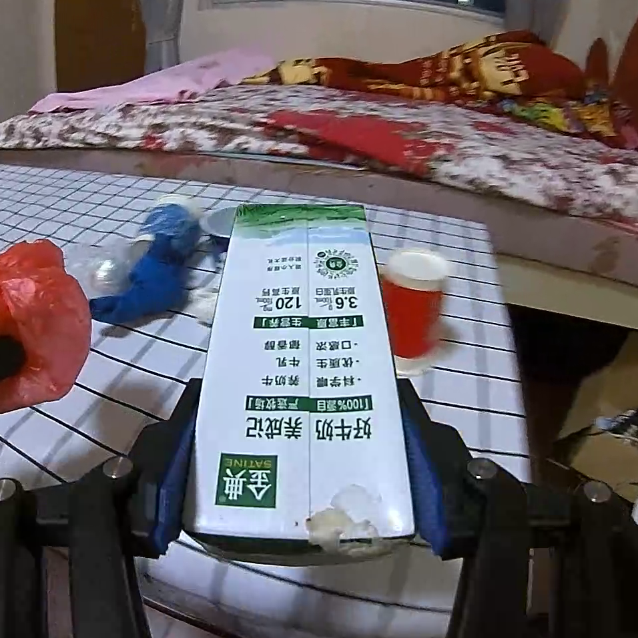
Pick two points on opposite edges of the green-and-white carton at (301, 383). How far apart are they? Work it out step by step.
Physical span ≈ 5.1 cm
Endpoints: (203, 383), (395, 383)
Span in pixels = 395 - 203 = 192 px
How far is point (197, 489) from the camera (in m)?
0.084
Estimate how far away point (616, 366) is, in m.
0.749
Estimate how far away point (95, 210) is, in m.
0.576
